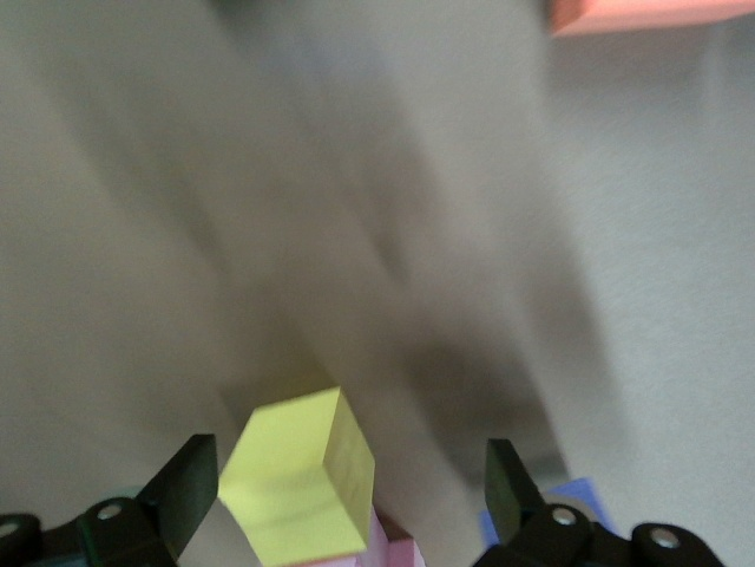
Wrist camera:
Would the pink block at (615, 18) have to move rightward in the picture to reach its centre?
no
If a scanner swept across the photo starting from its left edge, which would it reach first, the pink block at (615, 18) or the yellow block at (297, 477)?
the yellow block
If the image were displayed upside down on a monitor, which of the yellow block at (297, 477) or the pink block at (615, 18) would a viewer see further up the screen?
the yellow block
